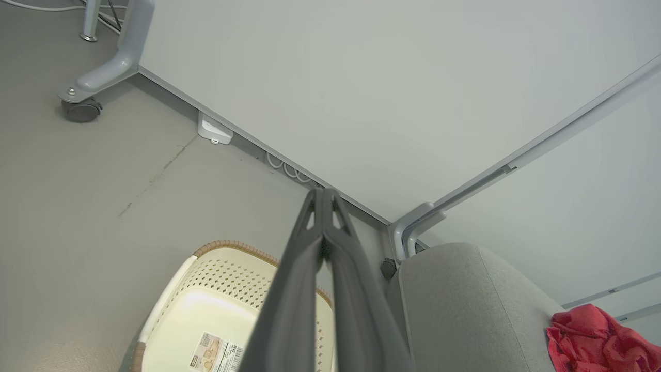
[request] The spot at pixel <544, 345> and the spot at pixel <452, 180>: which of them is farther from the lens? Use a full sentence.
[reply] Between the spot at pixel <544, 345> and the spot at pixel <452, 180>, the object deeper in the scene is the spot at pixel <452, 180>.
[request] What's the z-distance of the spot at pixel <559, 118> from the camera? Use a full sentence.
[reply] The range from the camera to the spot at pixel <559, 118> is 25.5 in.
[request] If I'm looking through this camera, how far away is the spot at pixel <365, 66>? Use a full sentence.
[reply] From where the picture was taken, the spot at pixel <365, 66> is about 23.2 in away.
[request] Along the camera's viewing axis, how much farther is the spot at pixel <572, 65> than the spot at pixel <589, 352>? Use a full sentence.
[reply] The depth of the spot at pixel <572, 65> exceeds that of the spot at pixel <589, 352> by 5.3 in.
